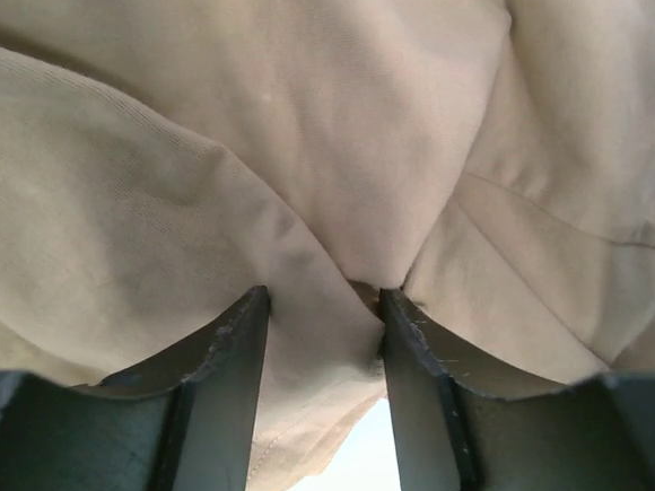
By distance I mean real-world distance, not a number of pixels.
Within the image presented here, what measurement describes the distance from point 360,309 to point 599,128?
0.113 m

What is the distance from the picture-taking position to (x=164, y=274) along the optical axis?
14.0 cm

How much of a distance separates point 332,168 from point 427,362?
0.076 m

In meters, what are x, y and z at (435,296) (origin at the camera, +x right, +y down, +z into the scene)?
(0.040, 0.019, 0.166)

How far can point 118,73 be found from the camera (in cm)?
13.0

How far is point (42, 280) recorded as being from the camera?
13.4 cm

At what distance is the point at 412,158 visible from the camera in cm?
14.0

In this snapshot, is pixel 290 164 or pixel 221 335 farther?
pixel 290 164

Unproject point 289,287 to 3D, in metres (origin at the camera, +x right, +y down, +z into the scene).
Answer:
(-0.012, 0.013, 0.142)

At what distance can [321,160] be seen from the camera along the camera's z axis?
14.0 centimetres

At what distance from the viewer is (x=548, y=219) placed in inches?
6.93

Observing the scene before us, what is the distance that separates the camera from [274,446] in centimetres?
17.1

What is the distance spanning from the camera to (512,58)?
15.5 cm

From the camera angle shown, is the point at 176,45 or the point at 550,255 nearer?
the point at 176,45

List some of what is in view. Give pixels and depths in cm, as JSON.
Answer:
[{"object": "cloth", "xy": [334, 174], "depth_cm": 14.1}]

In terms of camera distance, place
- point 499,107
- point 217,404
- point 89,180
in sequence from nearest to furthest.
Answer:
point 217,404 → point 89,180 → point 499,107

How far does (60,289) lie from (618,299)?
0.218 metres

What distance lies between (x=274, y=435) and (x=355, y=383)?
0.040m
